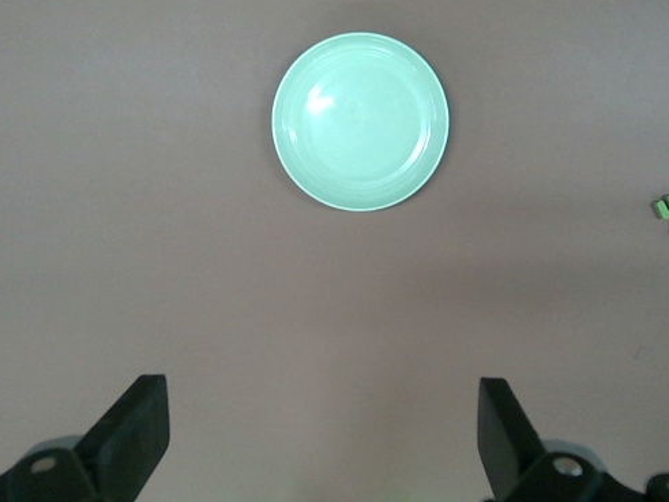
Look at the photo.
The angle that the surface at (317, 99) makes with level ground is 3°.
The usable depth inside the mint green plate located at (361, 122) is 2.1 cm.
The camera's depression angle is 76°.
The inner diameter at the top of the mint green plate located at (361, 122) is 18.9 cm.
